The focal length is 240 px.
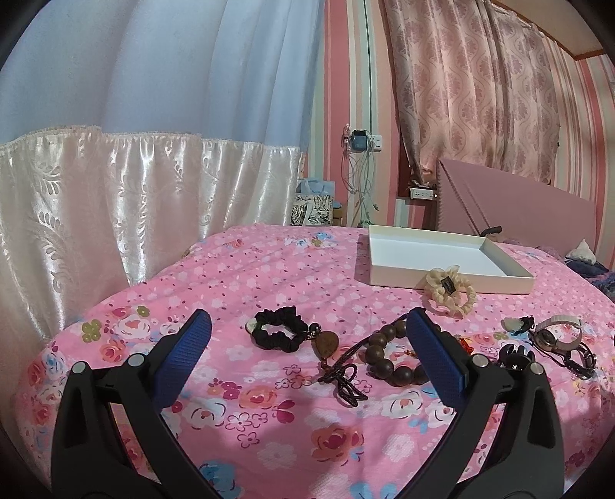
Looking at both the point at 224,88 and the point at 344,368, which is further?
the point at 224,88

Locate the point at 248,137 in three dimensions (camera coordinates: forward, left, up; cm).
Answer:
(60.0, 16.5, 30.3)

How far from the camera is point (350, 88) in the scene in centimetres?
112.9

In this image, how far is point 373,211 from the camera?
1.340 m

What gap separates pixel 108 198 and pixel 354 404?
15.71 inches

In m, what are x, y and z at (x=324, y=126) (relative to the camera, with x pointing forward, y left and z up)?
(1.234, -0.099, 0.682)

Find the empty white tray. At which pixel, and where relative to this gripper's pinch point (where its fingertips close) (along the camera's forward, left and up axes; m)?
(430, 253), offset (0.331, -0.265, 0.018)

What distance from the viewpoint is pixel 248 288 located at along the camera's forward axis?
324 mm

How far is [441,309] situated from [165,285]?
0.398 meters

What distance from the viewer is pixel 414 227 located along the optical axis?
52.42 inches

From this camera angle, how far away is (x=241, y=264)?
39.5 cm

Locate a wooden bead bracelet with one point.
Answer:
[392, 357]

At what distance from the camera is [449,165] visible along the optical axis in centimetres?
111.4

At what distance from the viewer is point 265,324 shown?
0.255 m

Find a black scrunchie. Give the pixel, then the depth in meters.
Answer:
(279,334), 0.229 meters

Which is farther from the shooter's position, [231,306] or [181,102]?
[181,102]

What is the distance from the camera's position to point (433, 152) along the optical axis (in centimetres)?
116.7

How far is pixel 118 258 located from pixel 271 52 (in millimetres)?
677

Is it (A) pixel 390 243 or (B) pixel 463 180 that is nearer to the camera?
(A) pixel 390 243

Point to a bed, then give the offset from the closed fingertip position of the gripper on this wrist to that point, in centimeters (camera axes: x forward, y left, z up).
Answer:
[269,441], offset (-0.7, 2.6, -10.4)

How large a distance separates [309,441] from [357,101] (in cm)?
143.3
